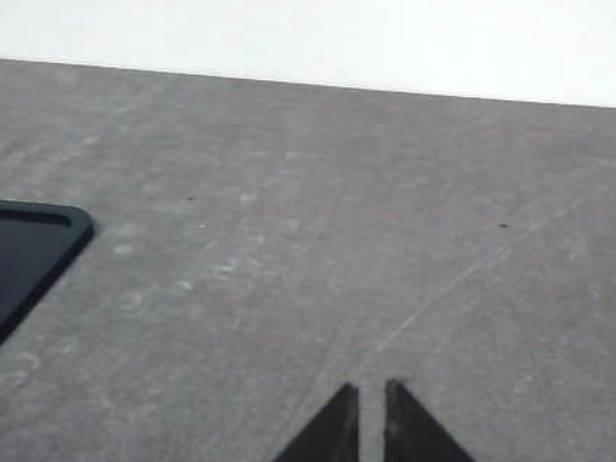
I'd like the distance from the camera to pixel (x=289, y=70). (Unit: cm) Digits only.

71.6

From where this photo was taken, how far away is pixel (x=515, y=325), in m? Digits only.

0.351

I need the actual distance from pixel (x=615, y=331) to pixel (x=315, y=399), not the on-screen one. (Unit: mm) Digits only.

175

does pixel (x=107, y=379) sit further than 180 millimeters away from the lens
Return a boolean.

true

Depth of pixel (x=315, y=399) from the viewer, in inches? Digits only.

11.9

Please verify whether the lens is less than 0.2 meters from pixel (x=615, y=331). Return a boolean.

false

